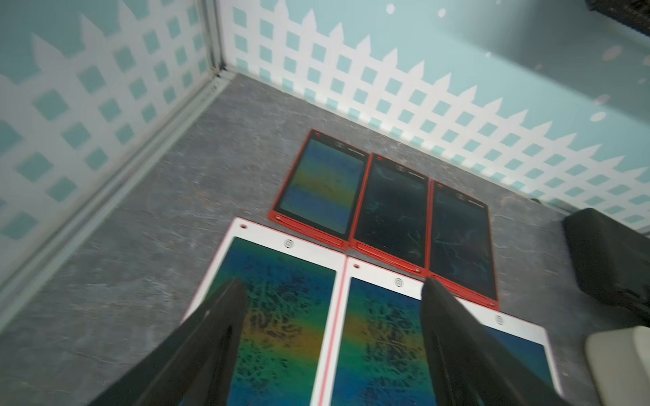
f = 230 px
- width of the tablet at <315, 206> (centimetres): 16
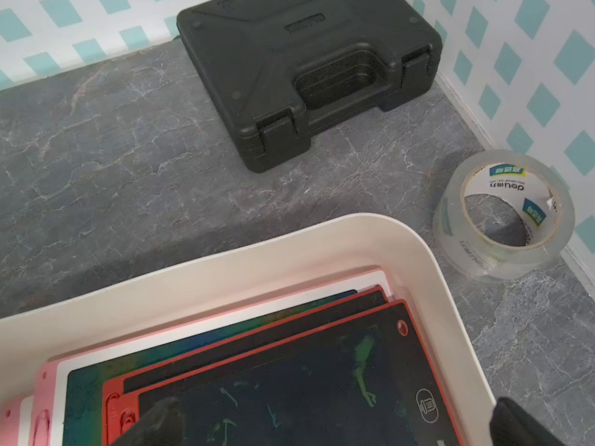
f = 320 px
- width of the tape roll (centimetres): 12
